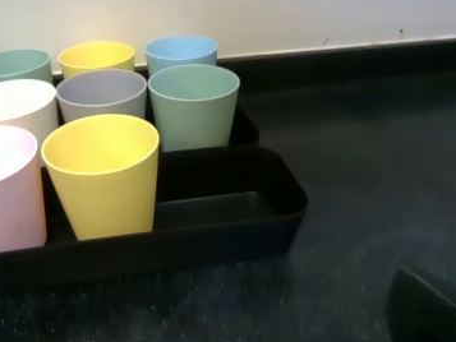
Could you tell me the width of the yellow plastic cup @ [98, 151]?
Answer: 62 millimeters.
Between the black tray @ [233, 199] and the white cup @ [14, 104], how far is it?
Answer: 199 millimeters.
